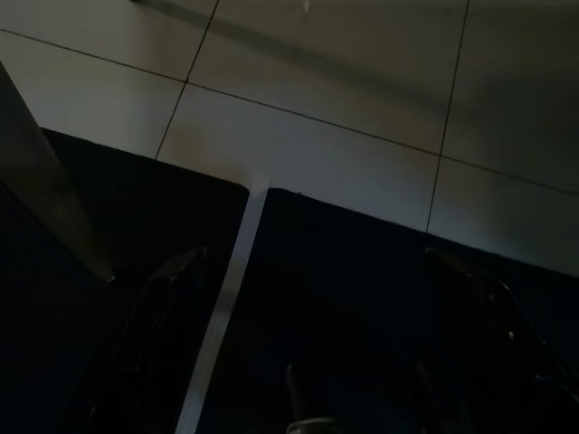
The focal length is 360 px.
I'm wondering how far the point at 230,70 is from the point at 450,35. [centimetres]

Looks like 50.1 centimeters.

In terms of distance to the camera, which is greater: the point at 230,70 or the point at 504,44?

Probably the point at 504,44.

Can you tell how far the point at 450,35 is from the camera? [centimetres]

Approximately 80.6 centimeters.

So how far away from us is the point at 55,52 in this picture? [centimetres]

That's 67.2 centimeters.

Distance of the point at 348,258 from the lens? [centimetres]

Roughly 64.2 centimeters.

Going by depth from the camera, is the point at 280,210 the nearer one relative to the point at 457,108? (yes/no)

Yes.

